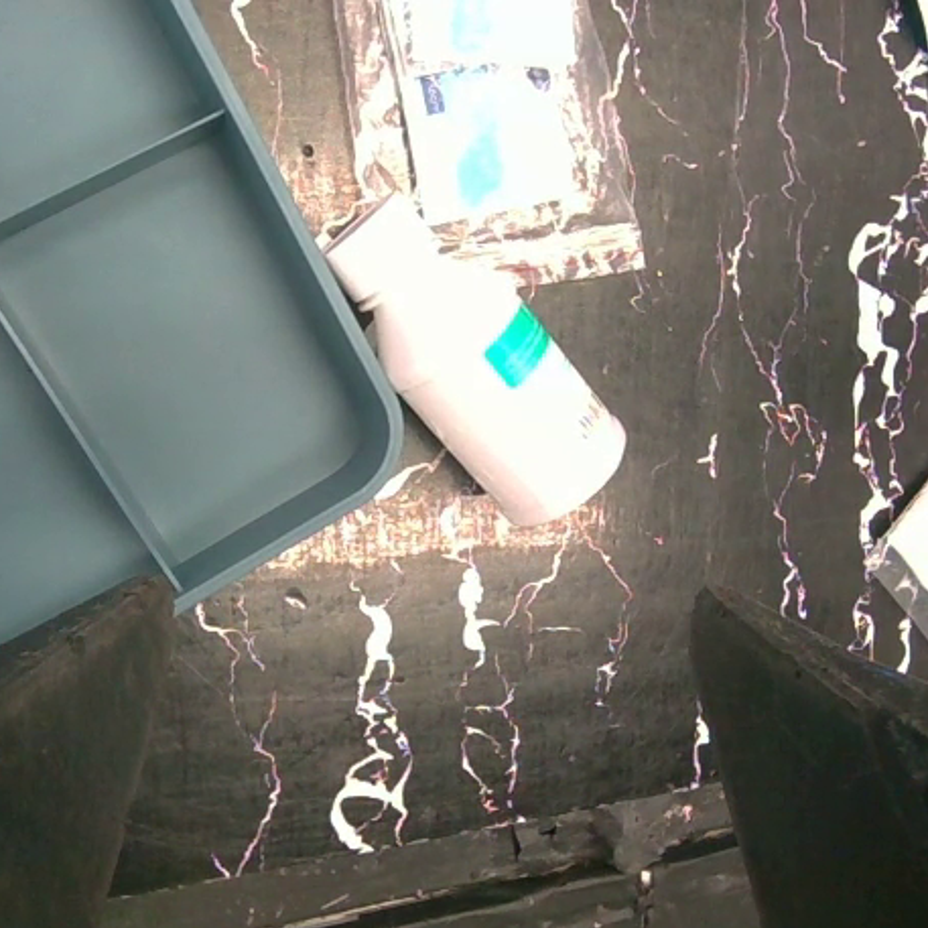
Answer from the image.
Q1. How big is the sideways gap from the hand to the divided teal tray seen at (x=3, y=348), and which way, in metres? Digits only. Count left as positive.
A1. 0.117

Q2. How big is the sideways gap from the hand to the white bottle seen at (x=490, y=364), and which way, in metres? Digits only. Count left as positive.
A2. -0.016

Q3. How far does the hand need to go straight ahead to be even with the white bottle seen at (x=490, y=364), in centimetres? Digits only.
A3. 9.7

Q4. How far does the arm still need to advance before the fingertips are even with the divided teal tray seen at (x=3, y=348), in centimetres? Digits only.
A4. 10.1

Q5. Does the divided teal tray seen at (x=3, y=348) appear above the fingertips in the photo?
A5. yes

